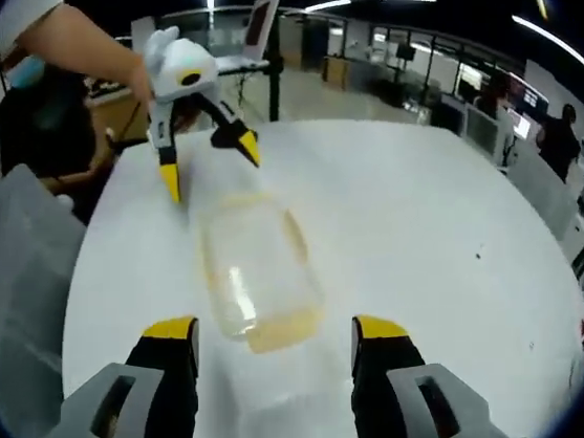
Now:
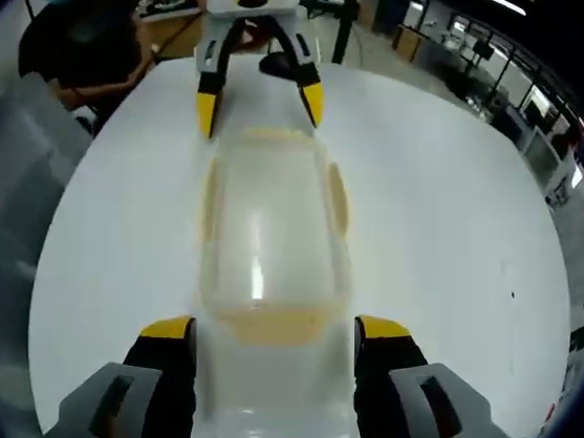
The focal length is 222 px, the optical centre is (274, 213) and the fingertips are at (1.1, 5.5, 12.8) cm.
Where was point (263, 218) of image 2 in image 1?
[246, 266]
